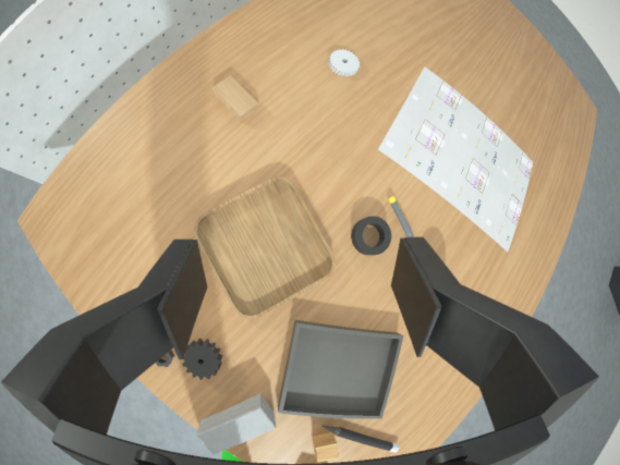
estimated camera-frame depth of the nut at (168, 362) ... 33.4 cm.
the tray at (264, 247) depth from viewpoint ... 37.9 cm.
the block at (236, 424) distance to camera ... 31.3 cm.
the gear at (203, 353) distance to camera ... 33.4 cm.
